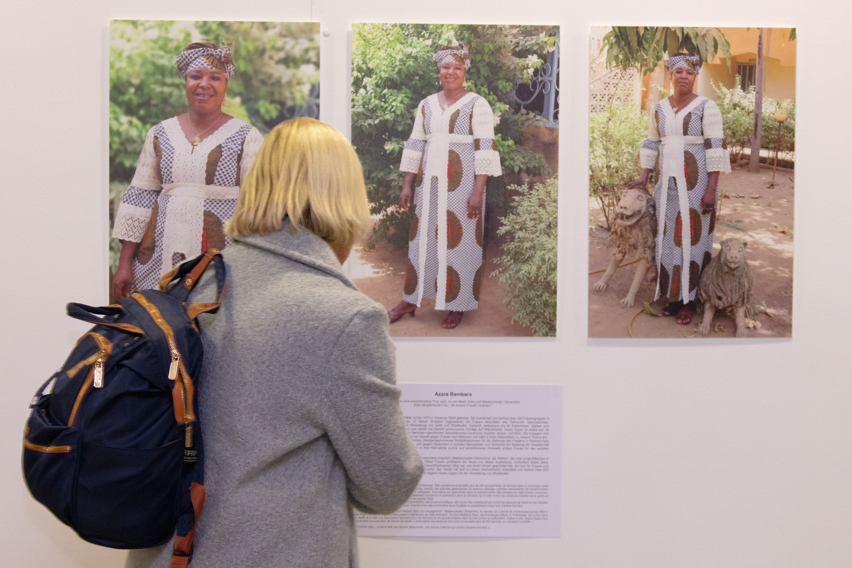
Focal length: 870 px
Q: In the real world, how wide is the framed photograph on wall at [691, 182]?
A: Approximately 0.40 metres
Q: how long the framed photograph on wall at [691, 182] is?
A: Approximately 0.60 metres
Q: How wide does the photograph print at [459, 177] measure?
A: Approximately 0.37 metres
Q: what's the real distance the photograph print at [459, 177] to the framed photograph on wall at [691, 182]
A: Approximately 0.45 metres
